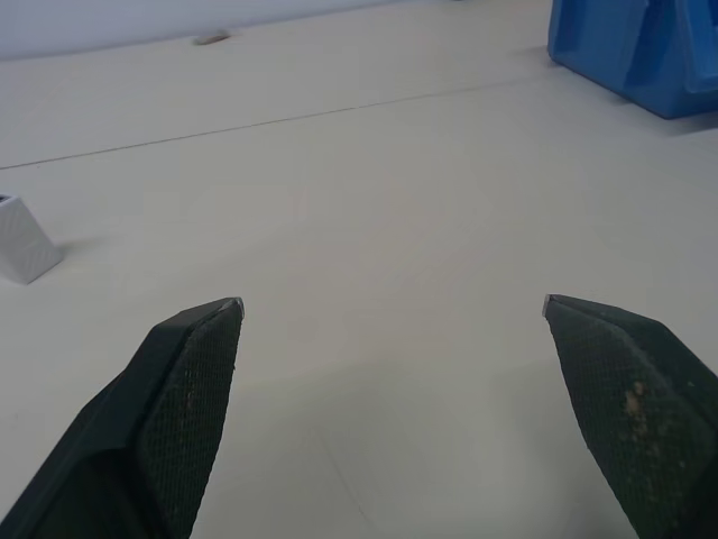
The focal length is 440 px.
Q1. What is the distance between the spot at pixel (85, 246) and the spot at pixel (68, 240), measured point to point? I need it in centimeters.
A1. Approx. 1.3cm

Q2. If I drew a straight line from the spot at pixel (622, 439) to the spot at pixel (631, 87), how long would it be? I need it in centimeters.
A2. Approx. 28.2cm

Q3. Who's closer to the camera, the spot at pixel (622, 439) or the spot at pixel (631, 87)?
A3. The spot at pixel (622, 439)

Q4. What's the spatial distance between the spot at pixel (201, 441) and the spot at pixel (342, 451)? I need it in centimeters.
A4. Approx. 5.4cm

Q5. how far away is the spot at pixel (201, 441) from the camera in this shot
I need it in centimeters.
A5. Approx. 7.5cm

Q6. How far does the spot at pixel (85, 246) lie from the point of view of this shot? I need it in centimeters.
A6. Approx. 22.2cm

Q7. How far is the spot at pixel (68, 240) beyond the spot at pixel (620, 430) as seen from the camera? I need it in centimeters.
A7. Approx. 15.5cm

